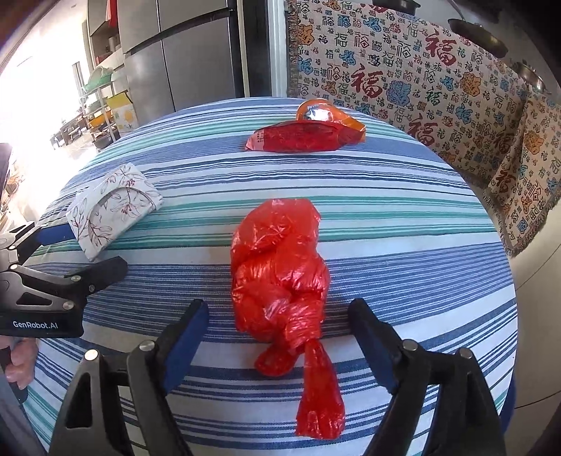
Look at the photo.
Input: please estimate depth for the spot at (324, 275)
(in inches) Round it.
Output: 4 inches
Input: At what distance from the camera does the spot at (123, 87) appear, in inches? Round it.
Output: 36 inches
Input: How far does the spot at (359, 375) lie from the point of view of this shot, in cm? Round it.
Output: 10 centimeters
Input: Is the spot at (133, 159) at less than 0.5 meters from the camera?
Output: Yes
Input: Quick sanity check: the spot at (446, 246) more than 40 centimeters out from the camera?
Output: No
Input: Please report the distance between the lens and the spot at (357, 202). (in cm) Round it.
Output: 18 centimeters
